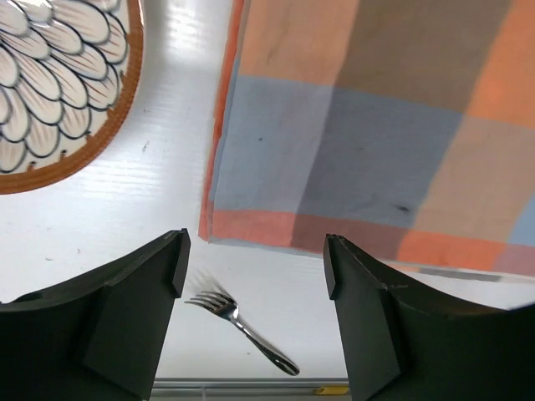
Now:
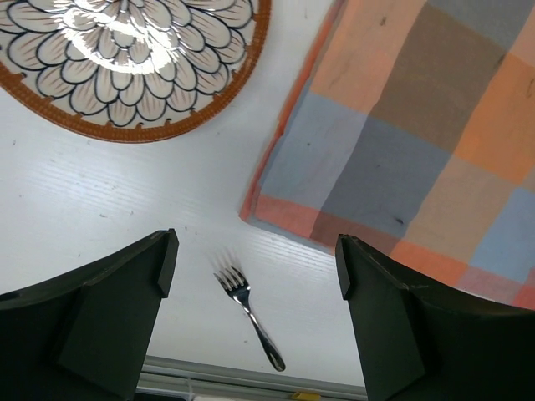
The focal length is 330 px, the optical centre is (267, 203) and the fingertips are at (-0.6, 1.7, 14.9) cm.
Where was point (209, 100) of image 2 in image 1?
[103, 118]
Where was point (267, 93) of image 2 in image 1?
[192, 81]
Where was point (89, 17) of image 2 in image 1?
out of view
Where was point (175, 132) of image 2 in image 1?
[71, 168]
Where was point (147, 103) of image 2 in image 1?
[37, 134]
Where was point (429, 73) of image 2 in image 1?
[412, 10]
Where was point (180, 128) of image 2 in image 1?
[76, 162]
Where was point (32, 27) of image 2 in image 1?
out of view
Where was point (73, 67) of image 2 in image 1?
out of view
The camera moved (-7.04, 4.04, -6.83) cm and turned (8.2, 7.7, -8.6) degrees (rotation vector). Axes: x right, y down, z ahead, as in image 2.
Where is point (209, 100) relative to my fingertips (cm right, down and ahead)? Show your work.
In image 1: (103, 118)
Lens distortion: small
Corrected for the turn = (103, 118) rotated by (-8.2, -7.7, 8.6) degrees = (62, 135)
Parallax in x = 62 − 209 = -147 px
Pixels from centre = 62 − 267 = -205 px
Depth = (focal length × move right − pixels from centre × move ahead) / parallax = (330 × (-7.04) − (-205) × (-6.83)) / (-147) = (-2323.2 − 1400.15) / (-147) = -3723.35 / (-147) = 25.3 cm
Right of the camera = (x − centre x) × depth / focal length = (209 − 267) × 25.3 / 330 = -4.4 cm
Down from the camera = (y − centre y) × depth / focal length = (100 − 203) × 25.3 / 330 = -7.9 cm
From the fingertips = (right, down, depth) − fingertips = (-4.4, -7.9, 25.3) − (-0.6, 1.7, 14.9) = (-3.8, -9.6, 10.4) cm
Is that point where the fingertips would close? no
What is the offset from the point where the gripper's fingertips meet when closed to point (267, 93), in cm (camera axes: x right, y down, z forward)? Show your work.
In image 1: (192, 81)
Lens distortion: small
Corrected for the turn = (192, 81) rotated by (-8.2, -7.7, 8.6) degrees = (164, 116)
Parallax in x = 164 − 267 = -103 px
Pixels from centre = 164 − 267 = -103 px
Depth = (focal length × move right − pixels from centre × move ahead) / parallax = (330 × (-7.04) − (-103) × (-6.83)) / (-103) = (-2323.2 − 703.49) / (-103) = -3026.69 / (-103) = 29.4 cm
Right of the camera = (x − centre x) × depth / focal length = (267 − 267) × 29.4 / 330 = 0.0 cm
Down from the camera = (y − centre y) × depth / focal length = (93 − 203) × 29.4 / 330 = -9.8 cm
From the fingertips = (right, down, depth) − fingertips = (0.0, -9.8, 29.4) − (-0.6, 1.7, 14.9) = (0.6, -11.5, 14.5) cm
Is that point where the fingertips would close? no
